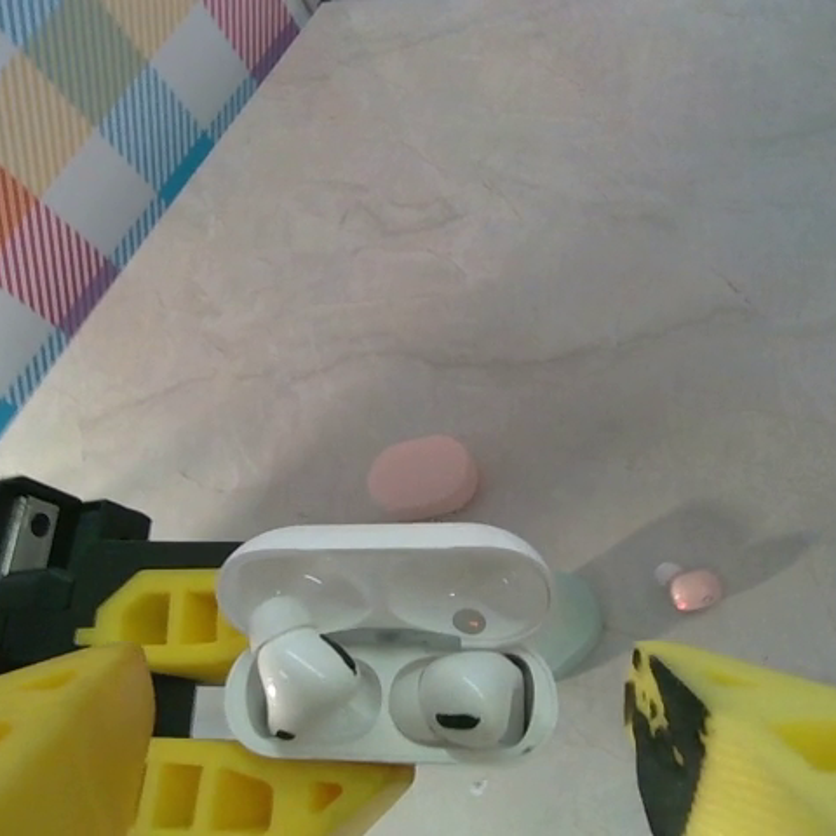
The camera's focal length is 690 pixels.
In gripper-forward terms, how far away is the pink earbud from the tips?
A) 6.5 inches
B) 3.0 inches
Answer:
A) 6.5 inches
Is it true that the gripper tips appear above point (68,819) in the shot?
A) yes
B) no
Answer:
A) yes
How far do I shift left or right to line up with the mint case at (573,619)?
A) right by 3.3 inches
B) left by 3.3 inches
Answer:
A) right by 3.3 inches
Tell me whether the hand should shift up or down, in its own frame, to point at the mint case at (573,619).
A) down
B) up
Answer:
A) down
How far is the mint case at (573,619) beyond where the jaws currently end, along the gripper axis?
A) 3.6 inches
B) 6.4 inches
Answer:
B) 6.4 inches
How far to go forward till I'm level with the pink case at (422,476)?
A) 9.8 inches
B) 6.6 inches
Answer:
A) 9.8 inches
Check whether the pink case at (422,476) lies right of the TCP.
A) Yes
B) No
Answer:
A) Yes
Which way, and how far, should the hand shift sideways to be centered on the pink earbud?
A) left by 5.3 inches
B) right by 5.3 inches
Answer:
B) right by 5.3 inches
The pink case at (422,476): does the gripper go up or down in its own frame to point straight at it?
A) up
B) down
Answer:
B) down
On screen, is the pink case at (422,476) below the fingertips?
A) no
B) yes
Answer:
A) no
